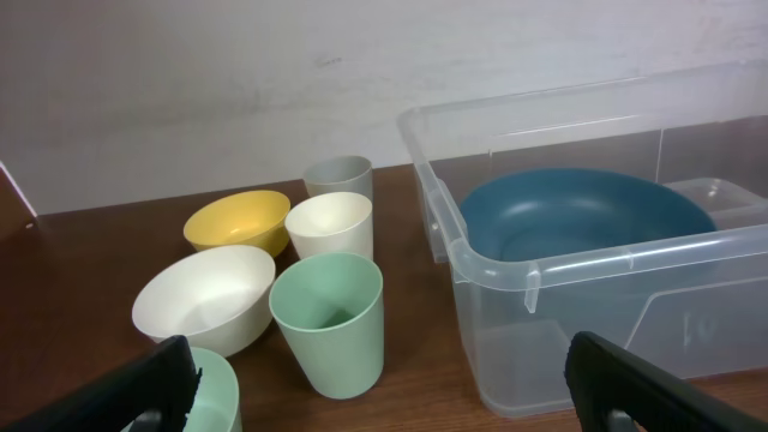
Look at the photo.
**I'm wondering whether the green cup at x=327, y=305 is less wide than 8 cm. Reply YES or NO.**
YES

